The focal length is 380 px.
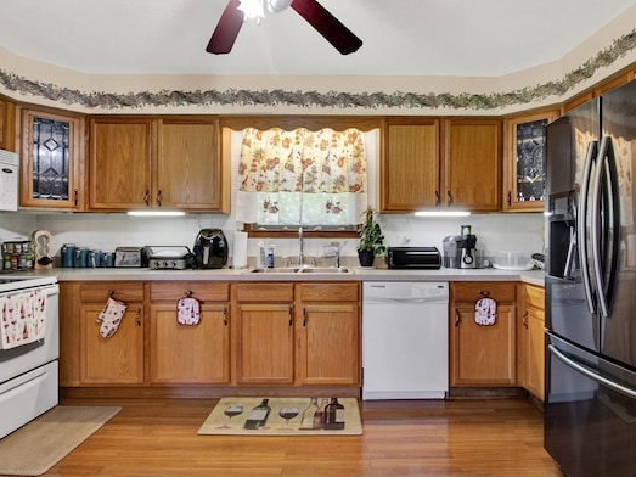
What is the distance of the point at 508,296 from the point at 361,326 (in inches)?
43.0

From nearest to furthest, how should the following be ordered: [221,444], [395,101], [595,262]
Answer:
1. [595,262]
2. [221,444]
3. [395,101]

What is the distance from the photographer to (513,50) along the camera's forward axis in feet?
8.55

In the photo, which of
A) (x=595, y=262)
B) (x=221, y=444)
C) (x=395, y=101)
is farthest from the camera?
(x=395, y=101)

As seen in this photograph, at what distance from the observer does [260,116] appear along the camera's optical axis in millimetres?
3030

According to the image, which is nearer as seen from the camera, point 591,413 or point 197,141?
point 591,413

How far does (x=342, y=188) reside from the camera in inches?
130

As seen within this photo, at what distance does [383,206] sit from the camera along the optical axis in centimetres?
306

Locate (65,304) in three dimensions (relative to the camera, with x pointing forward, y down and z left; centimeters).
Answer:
(280, 47, 180)

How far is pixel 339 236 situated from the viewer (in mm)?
3334

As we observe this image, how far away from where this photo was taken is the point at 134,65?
9.45ft

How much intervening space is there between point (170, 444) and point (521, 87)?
3426mm

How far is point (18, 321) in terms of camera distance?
2.32 meters

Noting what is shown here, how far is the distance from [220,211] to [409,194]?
4.97 feet

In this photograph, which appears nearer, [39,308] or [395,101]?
[39,308]

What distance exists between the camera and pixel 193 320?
9.09 feet

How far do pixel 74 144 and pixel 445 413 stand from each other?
337 cm

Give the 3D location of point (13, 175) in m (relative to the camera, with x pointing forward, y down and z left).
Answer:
(2.71, -0.43, 2.10)

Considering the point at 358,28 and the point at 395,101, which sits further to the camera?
the point at 395,101

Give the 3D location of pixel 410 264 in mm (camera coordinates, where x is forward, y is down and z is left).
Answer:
(3069, 210, -748)

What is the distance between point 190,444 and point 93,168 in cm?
217

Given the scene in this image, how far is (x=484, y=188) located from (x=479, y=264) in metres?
0.67

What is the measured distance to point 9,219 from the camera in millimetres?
3117
